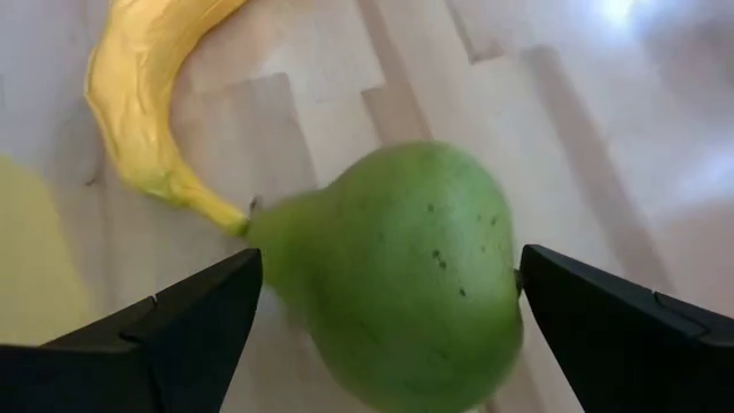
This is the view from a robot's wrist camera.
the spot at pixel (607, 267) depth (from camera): 16 cm
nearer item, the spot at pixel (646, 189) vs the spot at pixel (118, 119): the spot at pixel (118, 119)
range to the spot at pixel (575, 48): 18 cm
